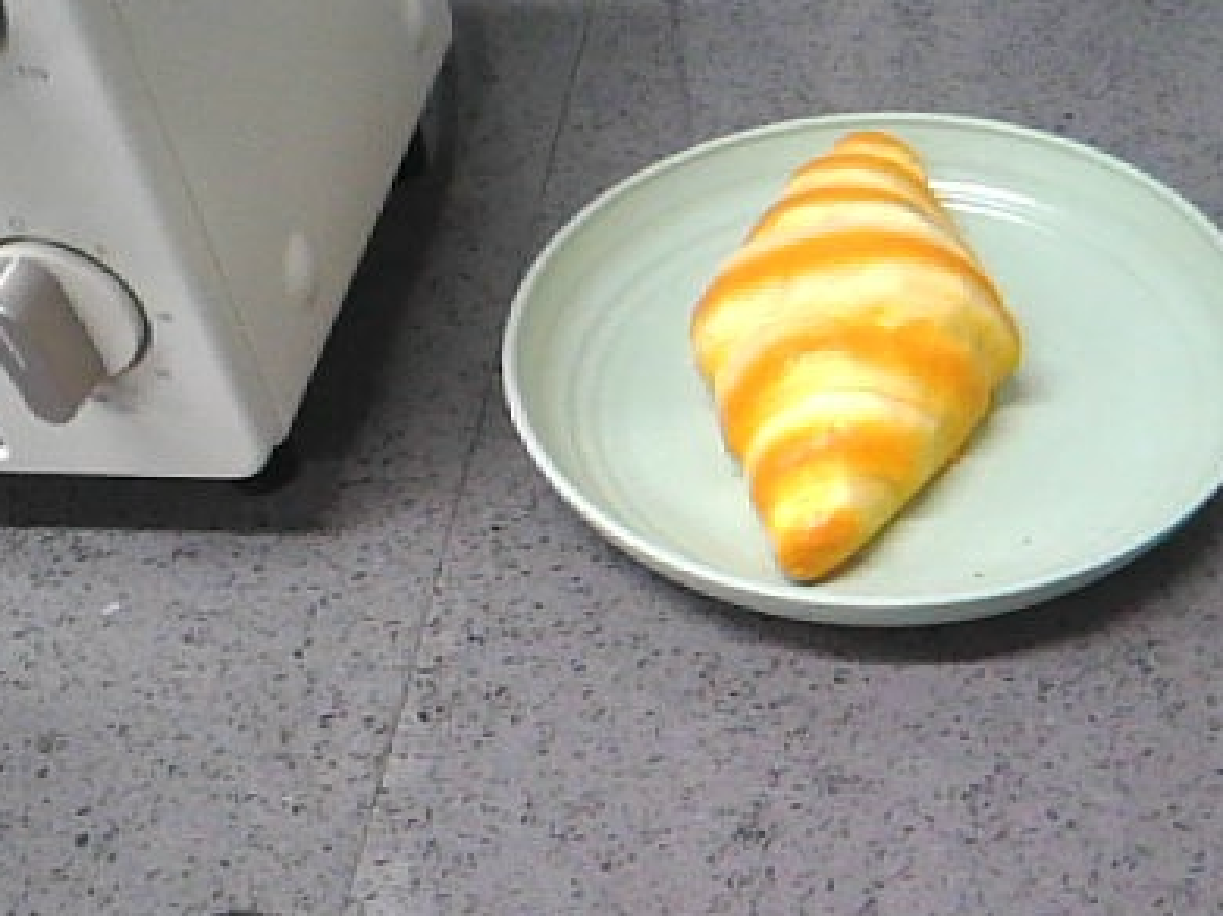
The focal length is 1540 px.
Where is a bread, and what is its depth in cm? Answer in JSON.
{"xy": [851, 349], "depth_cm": 36.9}
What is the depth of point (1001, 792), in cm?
33.6
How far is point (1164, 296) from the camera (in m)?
0.42
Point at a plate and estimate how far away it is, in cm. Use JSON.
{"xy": [1161, 349], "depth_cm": 41.5}
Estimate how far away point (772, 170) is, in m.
0.46
